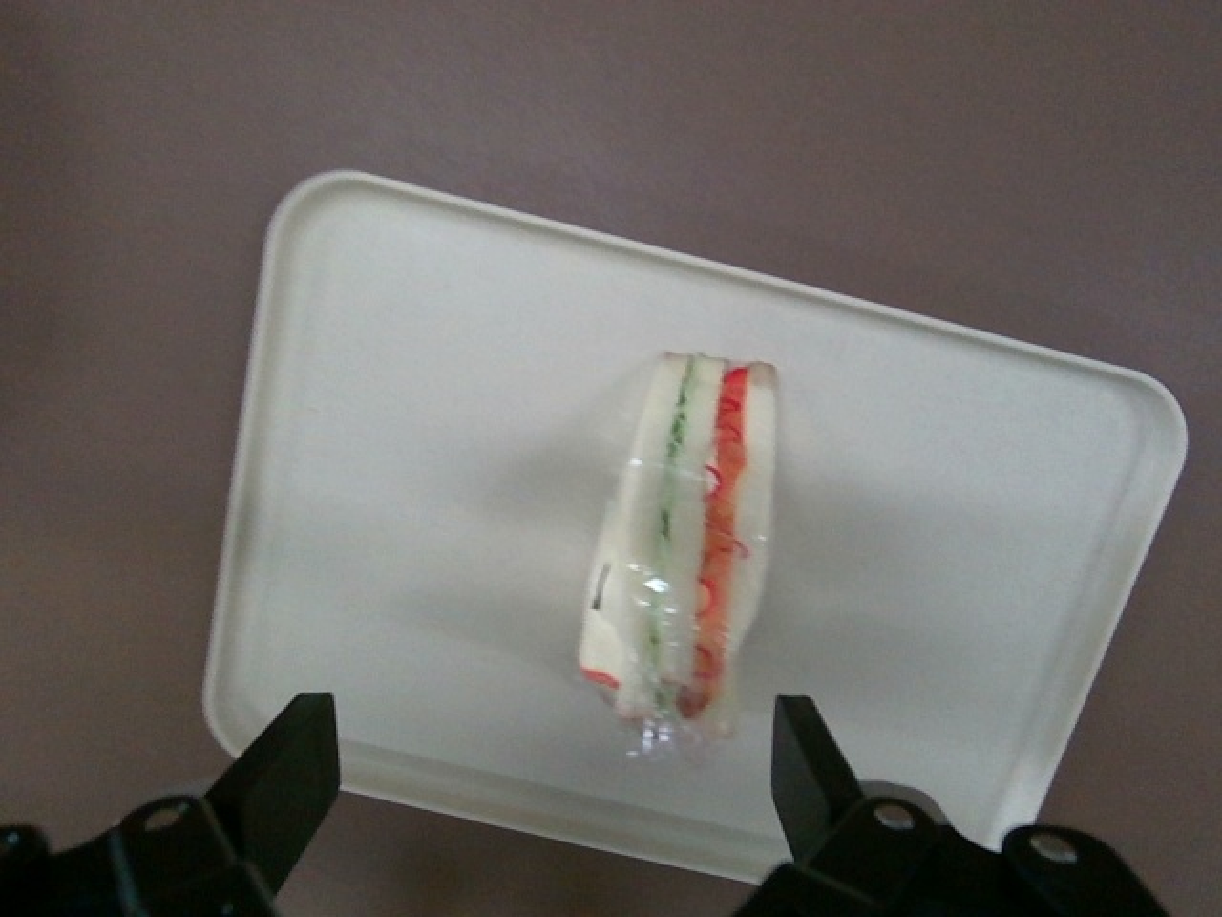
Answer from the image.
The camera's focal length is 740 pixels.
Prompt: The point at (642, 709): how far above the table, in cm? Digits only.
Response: 8.5

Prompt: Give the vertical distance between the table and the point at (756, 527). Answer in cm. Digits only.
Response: 5.4

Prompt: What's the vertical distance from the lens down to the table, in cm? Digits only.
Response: 30.7

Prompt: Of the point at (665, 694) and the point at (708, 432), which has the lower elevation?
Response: point at (708, 432)

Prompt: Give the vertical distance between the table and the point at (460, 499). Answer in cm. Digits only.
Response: 0.0

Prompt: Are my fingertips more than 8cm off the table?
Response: Yes.

